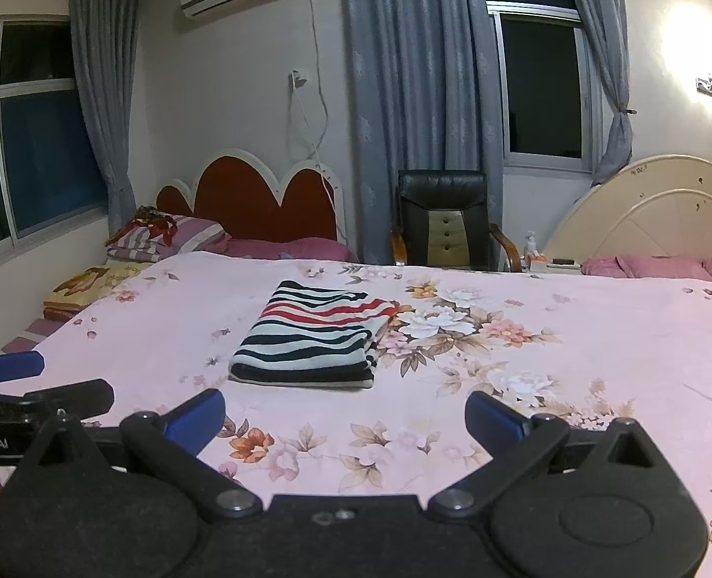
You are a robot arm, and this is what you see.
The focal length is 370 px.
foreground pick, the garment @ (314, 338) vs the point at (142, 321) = The garment @ (314, 338).
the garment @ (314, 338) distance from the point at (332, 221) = 163 cm.
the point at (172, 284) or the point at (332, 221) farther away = The point at (332, 221).
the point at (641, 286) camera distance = 74 cm.
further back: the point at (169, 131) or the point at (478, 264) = The point at (169, 131).
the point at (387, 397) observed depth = 51 cm.
